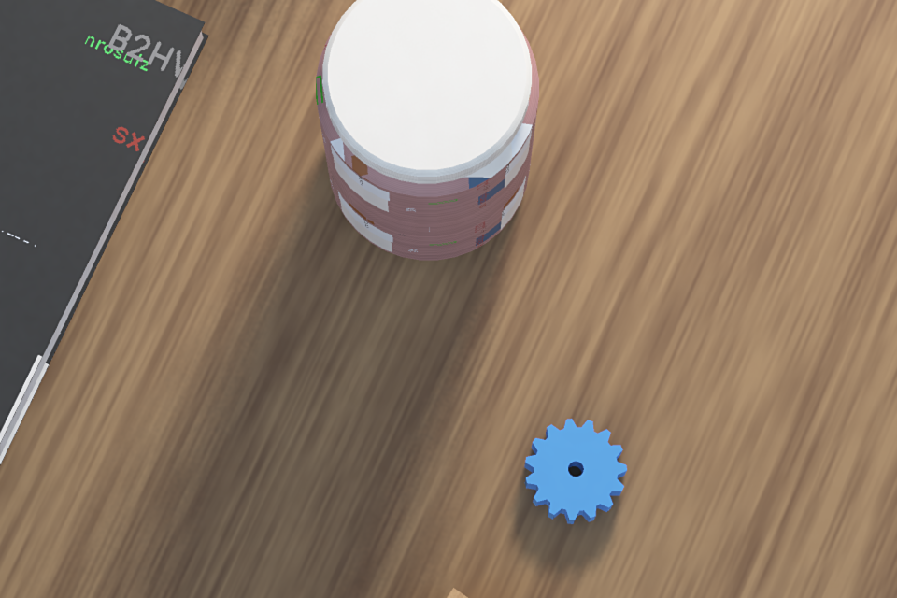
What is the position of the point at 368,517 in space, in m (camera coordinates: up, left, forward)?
(-0.086, 0.031, 1.135)

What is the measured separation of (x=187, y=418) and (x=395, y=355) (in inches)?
3.39

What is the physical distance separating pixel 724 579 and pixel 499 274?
0.150 metres

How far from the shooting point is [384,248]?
1.144 metres

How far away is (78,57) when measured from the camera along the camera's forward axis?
1149 millimetres

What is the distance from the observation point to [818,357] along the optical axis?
1.147 m

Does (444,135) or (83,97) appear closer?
(444,135)

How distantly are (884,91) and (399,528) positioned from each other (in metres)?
0.264

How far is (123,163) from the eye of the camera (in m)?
1.141

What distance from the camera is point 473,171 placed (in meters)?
1.026

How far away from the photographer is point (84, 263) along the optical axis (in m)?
1.133

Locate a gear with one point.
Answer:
(582, 456)

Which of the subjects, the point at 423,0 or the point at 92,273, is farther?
the point at 92,273

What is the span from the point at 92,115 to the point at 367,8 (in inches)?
6.51

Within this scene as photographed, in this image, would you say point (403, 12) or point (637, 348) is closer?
point (403, 12)

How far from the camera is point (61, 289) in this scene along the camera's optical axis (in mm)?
1131

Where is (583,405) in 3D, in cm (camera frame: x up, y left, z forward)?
(-4.2, -5.4, 114.4)

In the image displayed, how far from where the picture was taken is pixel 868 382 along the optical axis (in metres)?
1.146
